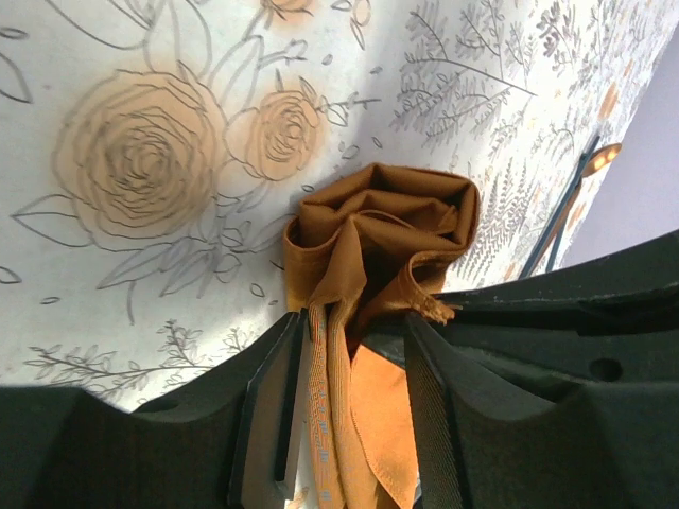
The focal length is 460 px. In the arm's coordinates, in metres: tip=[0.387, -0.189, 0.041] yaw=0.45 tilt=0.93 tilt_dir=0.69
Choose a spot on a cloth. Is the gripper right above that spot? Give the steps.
Cloth: pixel (381, 230)
Where the gripper would land: (338, 308)
Offset right in the picture ~ 0.020 m
Offset up in the picture ~ 0.021 m
Picture right, in the arm's axes = (cos(yaw), sin(yaw)) = (cos(0.45), sin(0.45)) = (0.900, 0.435)
Picture up, in the arm's axes = (-sin(yaw), cos(yaw)) = (-0.435, 0.900)
Move = offset right * picture right + offset up * picture up = 0.020 * (0.900, 0.435) + 0.021 * (-0.435, 0.900) = (0.009, 0.028) m
Goal = tip + move = (0.387, -0.189) + (0.009, 0.028) = (0.396, -0.161) m
Distance to move = sqrt(0.009**2 + 0.028**2) = 0.029 m
Lined up (within 0.02 m)? 0.029 >= 0.02, so no
